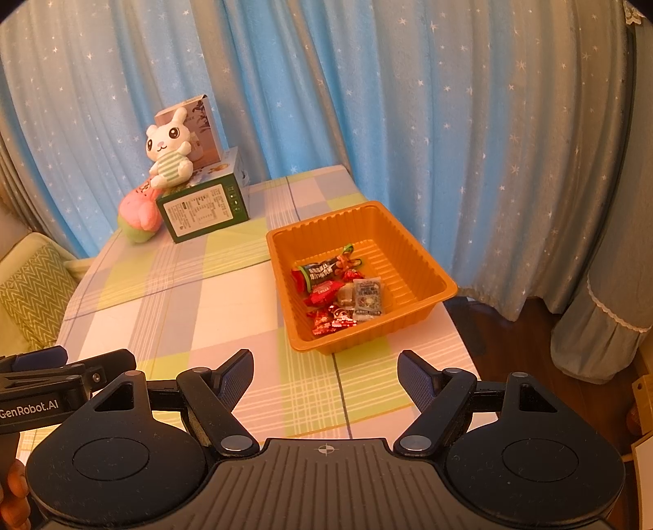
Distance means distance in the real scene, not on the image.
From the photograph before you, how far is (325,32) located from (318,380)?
879 millimetres

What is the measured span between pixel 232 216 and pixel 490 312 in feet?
4.015

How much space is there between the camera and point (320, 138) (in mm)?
886

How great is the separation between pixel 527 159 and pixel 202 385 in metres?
1.115

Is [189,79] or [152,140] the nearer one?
[152,140]

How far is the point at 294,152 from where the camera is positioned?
0.960 metres

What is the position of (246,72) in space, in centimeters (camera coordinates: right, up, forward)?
(-22.6, 61.3, 72.4)

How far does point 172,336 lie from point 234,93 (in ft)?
2.227

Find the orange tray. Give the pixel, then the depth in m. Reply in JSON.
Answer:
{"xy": [408, 245], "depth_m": 0.454}

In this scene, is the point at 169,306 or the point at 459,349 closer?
the point at 459,349

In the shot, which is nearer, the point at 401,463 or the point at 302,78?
the point at 401,463

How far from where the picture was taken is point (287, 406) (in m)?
0.358

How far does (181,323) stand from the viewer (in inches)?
19.68

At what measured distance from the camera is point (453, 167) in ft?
3.001

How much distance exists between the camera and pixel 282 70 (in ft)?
2.545

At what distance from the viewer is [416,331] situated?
406 millimetres

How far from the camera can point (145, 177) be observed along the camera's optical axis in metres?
0.962

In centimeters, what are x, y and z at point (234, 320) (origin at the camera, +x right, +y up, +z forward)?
(-14.6, -6.3, 48.5)

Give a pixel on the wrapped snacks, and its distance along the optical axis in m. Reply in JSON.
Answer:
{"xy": [341, 292], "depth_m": 0.450}
